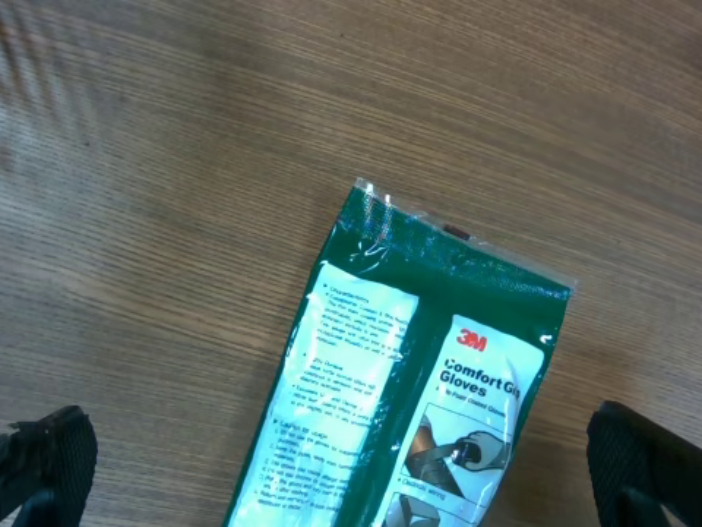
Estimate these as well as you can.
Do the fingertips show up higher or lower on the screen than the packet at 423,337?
lower
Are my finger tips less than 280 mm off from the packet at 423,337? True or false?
true
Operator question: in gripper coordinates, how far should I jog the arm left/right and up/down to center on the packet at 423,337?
right: 41 mm / down: 65 mm
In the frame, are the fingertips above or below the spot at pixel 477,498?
above
